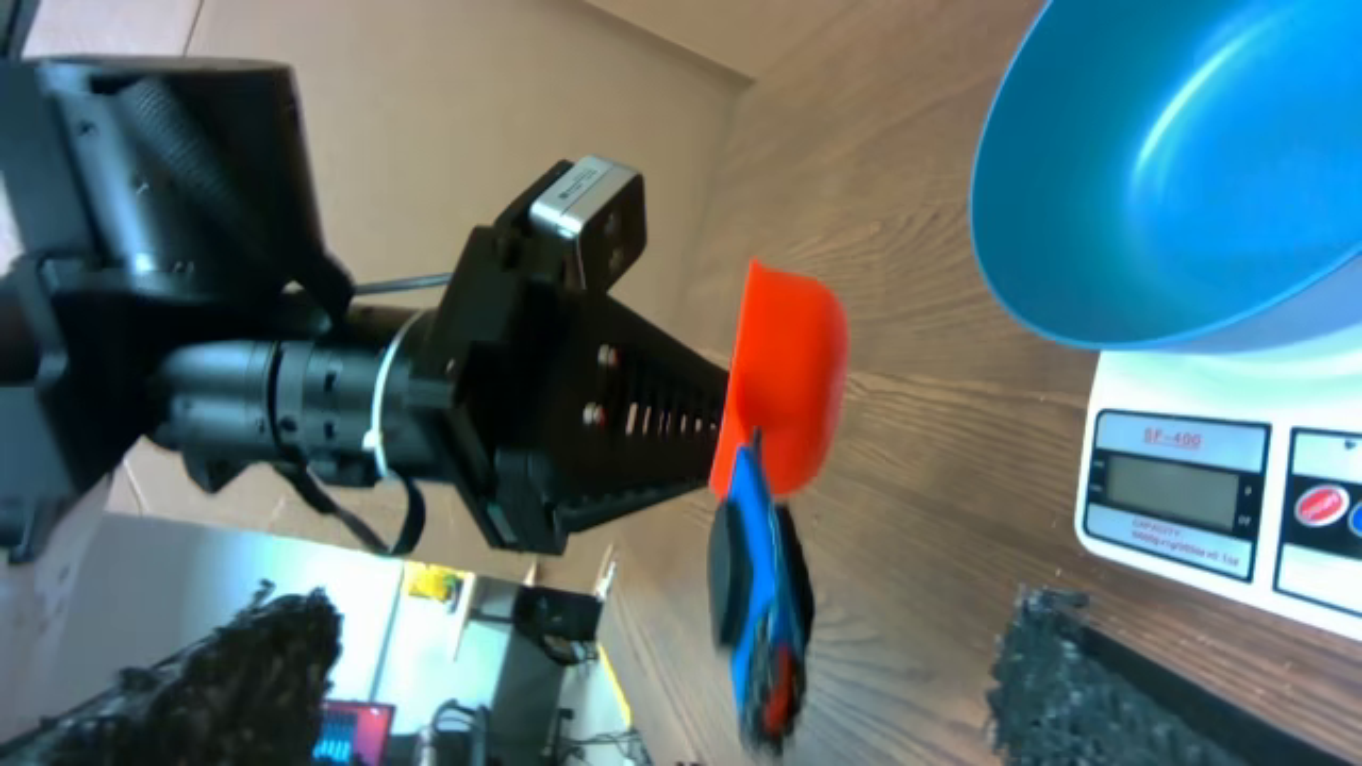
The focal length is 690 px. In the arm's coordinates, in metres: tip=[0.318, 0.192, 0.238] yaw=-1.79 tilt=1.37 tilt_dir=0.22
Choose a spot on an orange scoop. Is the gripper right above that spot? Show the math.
Orange scoop: pixel (788, 373)
Spot straight below the gripper: (747, 644)
Error right in the picture ≈ -0.022 m, after correcting for the viewing angle (in raw pixels, the point is right of the landing spot)
Error up in the picture ≈ 0.075 m
Picture right, in the arm's axes = (cos(yaw), sin(yaw)) = (cos(-1.79), sin(-1.79)) = (-0.217, -0.976)
Picture up, in the arm's axes = (-sin(yaw), cos(yaw)) = (0.976, -0.217)
Move = error right × picture right + error up × picture up = -0.022 × (-0.217, -0.976) + 0.075 × (0.976, -0.217) = (0.078, 0.005) m
Goal = tip + move = (0.318, 0.192) + (0.078, 0.005) = (0.396, 0.197) m
Length of the move = √(0.078² + 0.005²) = 0.078 m
Lined up (within 0.02 m)? 0.078 ≥ 0.02, so no
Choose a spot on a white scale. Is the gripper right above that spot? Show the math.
White scale: pixel (1222, 437)
Spot straight below the gripper: (747, 644)
Error right in the picture ≈ -0.018 m, after correcting for the viewing angle (in raw pixels, the point is right of the landing spot)
Error up in the picture ≈ 0.110 m
Picture right, in the arm's axes = (cos(yaw), sin(yaw)) = (cos(-1.79), sin(-1.79)) = (-0.217, -0.976)
Picture up, in the arm's axes = (-sin(yaw), cos(yaw)) = (0.976, -0.217)
Move = error right × picture right + error up × picture up = -0.018 × (-0.217, -0.976) + 0.110 × (0.976, -0.217) = (0.111, -0.006) m
Goal = tip + move = (0.318, 0.192) + (0.111, -0.006) = (0.429, 0.186) m
Length of the move = √(0.111² + (-0.006)²) = 0.111 m
Lined up (within 0.02 m)? 0.111 ≥ 0.02, so no
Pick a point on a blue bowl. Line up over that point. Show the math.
Blue bowl: pixel (1165, 194)
Spot straight below the gripper: (747, 644)
Error right in the picture ≈ 0.016 m
Error up in the picture ≈ 0.199 m
Picture right, in the arm's axes = (cos(yaw), sin(yaw)) = (cos(-1.79), sin(-1.79)) = (-0.217, -0.976)
Picture up, in the arm's axes = (-sin(yaw), cos(yaw)) = (0.976, -0.217)
Move = error right × picture right + error up × picture up = 0.016 × (-0.217, -0.976) + 0.199 × (0.976, -0.217) = (0.191, -0.059) m
Goal = tip + move = (0.318, 0.192) + (0.191, -0.059) = (0.509, 0.133) m
Length of the move = √(0.191² + (-0.059)²) = 0.200 m
Lined up already (within 0.02 m)? 0.200 ≥ 0.02, so no
